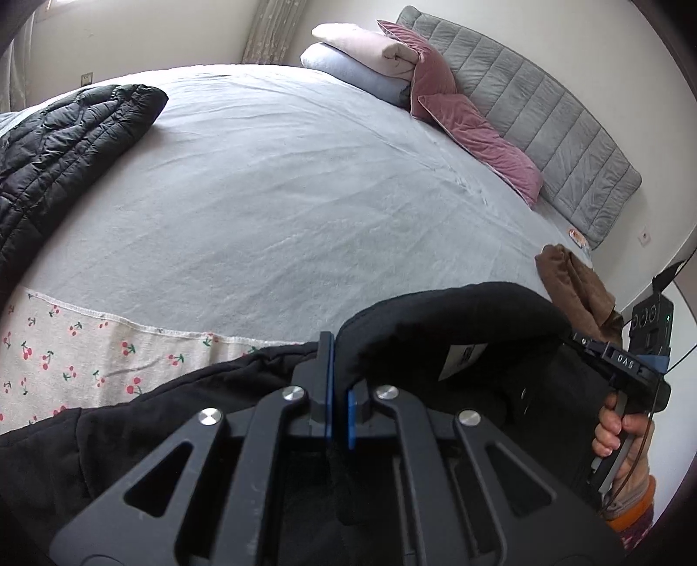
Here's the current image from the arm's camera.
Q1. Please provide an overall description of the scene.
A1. A gripper holds part of a black garment at the near side of a bed covered with a pale grey sheet. Pillows and pink cushions rest near a grey padded headboard, and another dark quilted garment lies on the left. On the right, a hand grips a black handheld device beside a brown cloth item.

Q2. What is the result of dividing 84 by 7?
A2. 12

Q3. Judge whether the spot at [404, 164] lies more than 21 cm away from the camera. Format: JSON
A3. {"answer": true}

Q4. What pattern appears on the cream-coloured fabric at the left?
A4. Small red cherries with green leaves

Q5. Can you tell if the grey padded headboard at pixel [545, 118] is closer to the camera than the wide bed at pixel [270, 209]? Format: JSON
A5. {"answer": false}

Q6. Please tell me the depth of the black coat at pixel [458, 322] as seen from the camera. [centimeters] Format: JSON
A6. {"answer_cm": 12.9}

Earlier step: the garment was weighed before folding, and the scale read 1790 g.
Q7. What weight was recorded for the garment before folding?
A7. 1790 g

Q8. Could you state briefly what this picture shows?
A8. The picture shows a gripper grasping black clothing beside a bed in a bedroom, with a person's hand holding another device on the right.

